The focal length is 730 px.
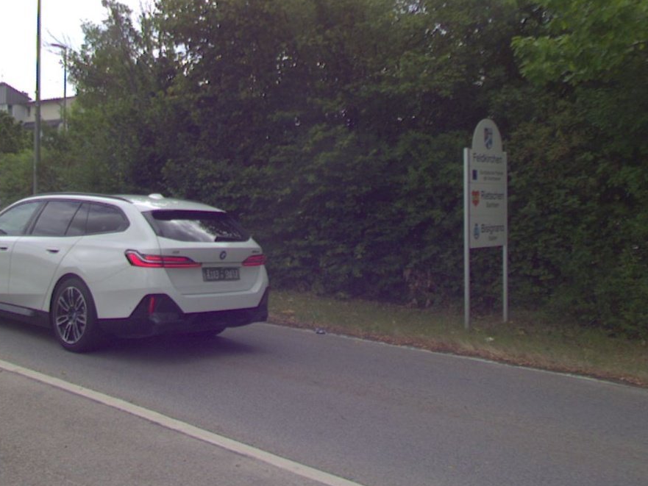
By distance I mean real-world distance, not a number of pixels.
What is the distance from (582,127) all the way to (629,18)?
2328mm

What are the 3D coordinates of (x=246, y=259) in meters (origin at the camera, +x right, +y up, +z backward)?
(-0.70, -0.15, -6.51)

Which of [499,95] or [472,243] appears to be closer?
[472,243]

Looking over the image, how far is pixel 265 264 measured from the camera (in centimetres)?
669

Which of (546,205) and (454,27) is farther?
(454,27)

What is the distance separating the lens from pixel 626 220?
9938 mm

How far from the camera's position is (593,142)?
10144 mm

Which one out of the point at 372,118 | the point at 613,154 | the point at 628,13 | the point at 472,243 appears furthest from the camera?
the point at 372,118

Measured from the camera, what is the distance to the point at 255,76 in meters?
12.2

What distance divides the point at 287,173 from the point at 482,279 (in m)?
3.19

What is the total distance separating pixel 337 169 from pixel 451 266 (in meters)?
2.30

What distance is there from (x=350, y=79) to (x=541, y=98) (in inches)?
142

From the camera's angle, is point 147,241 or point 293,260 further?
point 293,260

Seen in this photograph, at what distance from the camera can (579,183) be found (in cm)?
1016

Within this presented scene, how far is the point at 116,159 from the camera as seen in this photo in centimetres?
1364

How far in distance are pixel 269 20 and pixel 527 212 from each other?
4.53m

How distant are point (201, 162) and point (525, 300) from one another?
547 cm

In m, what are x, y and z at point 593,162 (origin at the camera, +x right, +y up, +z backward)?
(3.41, 1.03, -10.15)

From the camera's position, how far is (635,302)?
384 inches

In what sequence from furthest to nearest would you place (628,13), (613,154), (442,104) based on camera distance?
(442,104) → (613,154) → (628,13)

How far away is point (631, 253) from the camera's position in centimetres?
1023

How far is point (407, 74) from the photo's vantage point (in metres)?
9.95

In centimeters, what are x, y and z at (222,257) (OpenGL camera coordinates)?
(-88, -12, -629)
